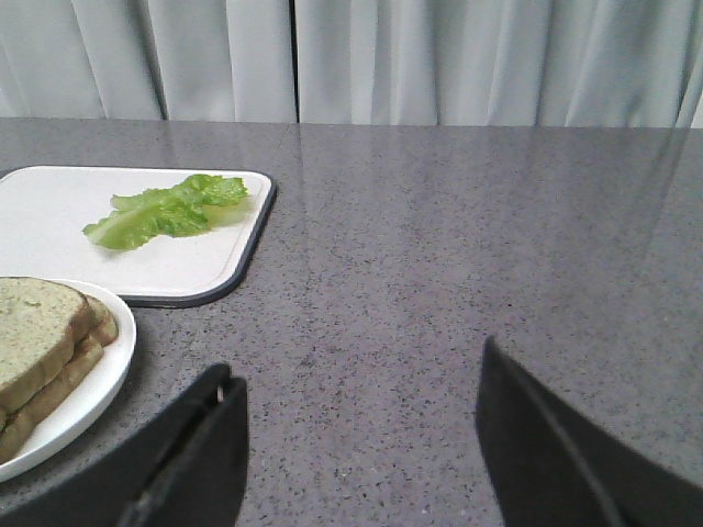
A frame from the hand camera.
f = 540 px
* **the plate located at (101, 384) approach-axis distance ahead of gripper:** 0.192 m
* **the plate located at (101, 384) left-right offset from the gripper axis:** 0.159 m to the left
* **the lettuce z distance from camera:** 0.511 m
